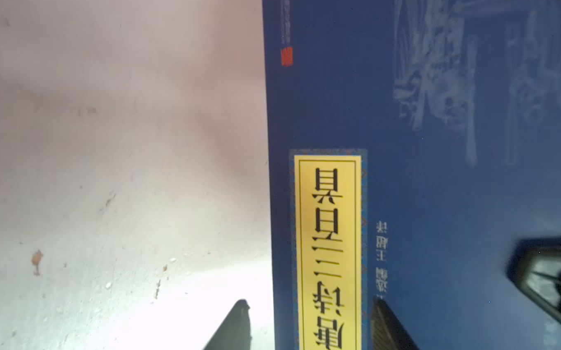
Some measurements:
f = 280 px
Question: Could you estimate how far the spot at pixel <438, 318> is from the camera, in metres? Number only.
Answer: 0.112

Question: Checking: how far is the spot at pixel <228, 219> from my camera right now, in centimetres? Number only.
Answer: 19.2

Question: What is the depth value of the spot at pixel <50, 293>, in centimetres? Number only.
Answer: 14.7

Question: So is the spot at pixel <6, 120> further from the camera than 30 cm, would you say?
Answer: no

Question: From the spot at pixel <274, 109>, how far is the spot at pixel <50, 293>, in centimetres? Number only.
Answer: 13.6

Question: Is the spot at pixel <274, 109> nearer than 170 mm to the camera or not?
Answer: yes

